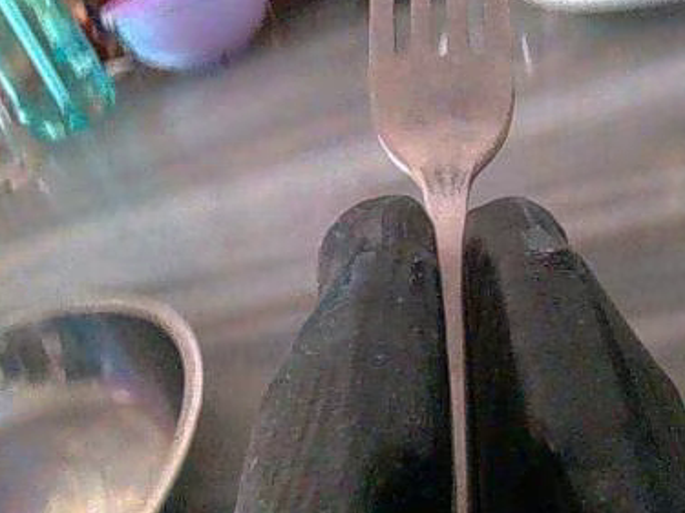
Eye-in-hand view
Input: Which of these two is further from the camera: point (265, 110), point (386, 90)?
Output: point (265, 110)
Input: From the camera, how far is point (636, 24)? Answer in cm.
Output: roughly 36 cm
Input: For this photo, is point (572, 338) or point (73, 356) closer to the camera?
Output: point (572, 338)
